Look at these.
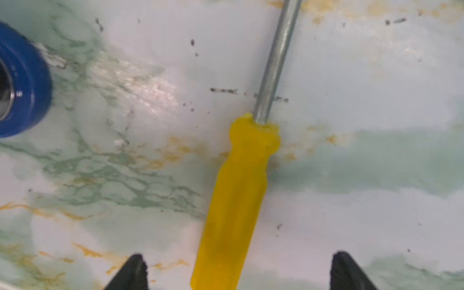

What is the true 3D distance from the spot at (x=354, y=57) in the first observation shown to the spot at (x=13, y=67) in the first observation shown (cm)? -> about 10.5 cm
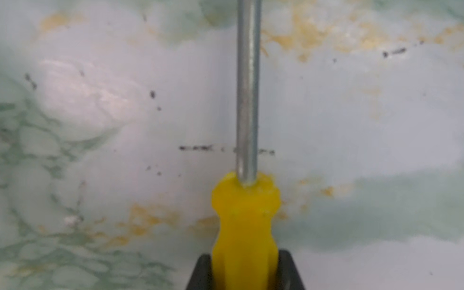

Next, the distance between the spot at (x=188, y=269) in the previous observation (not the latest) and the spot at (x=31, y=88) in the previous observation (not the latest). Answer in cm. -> about 8.5 cm
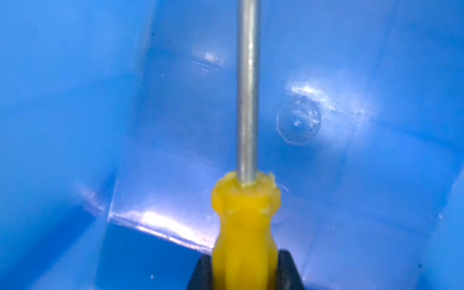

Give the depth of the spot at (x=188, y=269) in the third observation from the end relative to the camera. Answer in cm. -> about 13.5 cm
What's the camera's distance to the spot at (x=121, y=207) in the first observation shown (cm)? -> about 12.3 cm
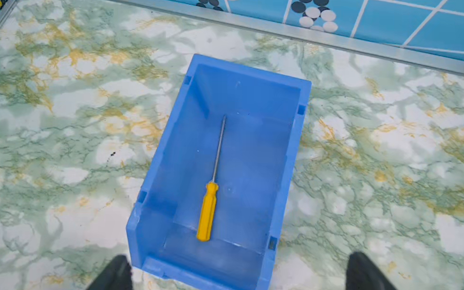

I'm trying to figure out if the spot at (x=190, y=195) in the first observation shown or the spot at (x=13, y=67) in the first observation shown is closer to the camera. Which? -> the spot at (x=13, y=67) in the first observation shown
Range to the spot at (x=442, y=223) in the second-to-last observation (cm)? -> about 13.2 cm
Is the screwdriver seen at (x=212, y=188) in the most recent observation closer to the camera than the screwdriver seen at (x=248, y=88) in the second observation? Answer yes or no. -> no
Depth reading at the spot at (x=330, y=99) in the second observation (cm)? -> about 8.4 cm
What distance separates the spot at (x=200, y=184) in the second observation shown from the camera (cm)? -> about 9.1 cm
